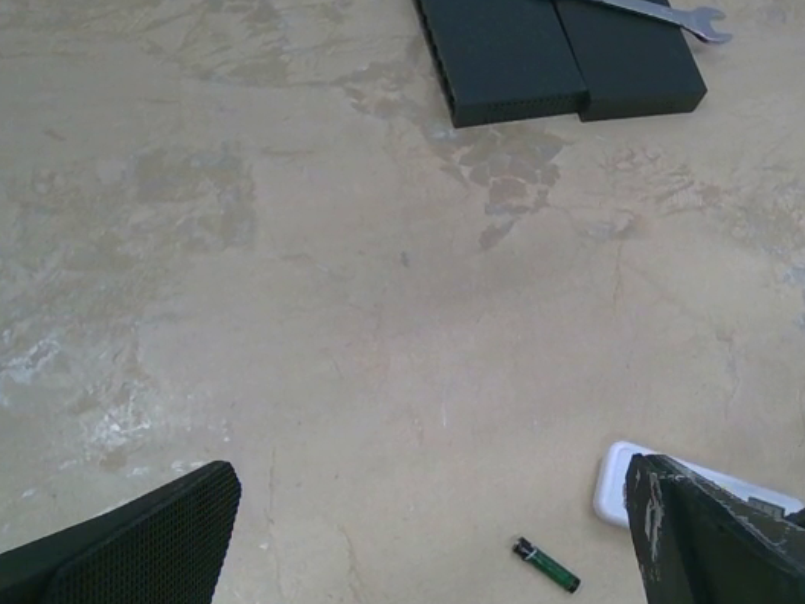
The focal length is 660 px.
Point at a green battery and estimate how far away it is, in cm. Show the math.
Pixel: (525, 549)
Endpoints: (516, 543), (577, 588)
Span in pixels = √((577 − 516)² + (588 − 543)²) = 76 px
Physical span ≈ 4.4 cm
Depth = focal length × physical span / span in pixels = 660 × 4.4 / 76 = 38.2 cm
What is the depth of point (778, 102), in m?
0.548
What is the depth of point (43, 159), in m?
0.413
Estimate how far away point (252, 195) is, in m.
0.431
